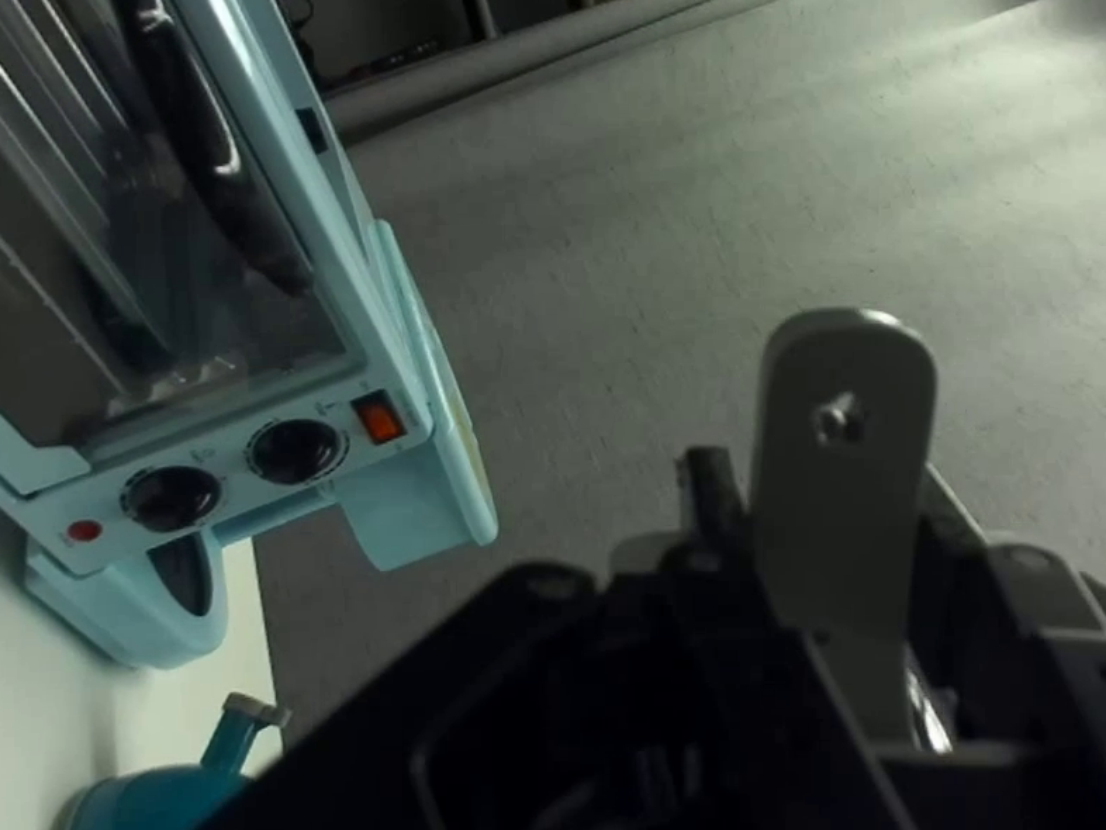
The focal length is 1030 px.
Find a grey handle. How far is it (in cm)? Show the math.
Position in the image: (842, 479)
Opposite edges: (747, 513), (917, 526)
Apparent span = sqrt((917 - 747)^2 + (526 - 513)^2) = 170 px
Physical span: about 2.3 cm
Depth = focal length * physical span / apparent span = 1030 * 2.3 / 170 = 13.9 cm
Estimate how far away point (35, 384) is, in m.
0.403
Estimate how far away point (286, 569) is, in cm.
117.8
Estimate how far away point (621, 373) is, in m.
1.388
